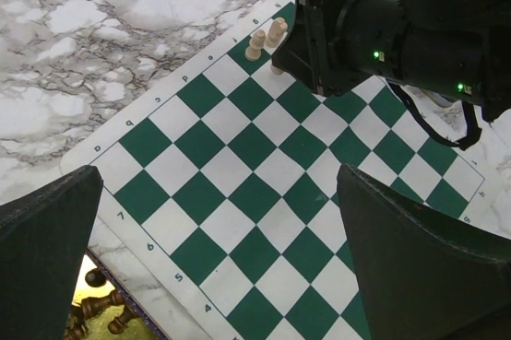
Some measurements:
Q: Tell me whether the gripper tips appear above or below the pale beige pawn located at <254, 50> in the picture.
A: In the picture, the gripper tips are below the pale beige pawn located at <254, 50>.
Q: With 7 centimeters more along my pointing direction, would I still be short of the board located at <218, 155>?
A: Yep
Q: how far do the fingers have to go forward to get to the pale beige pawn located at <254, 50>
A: It's 25.5 centimeters.
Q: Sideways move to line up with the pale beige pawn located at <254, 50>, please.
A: I'd say 2.8 centimeters to the right.
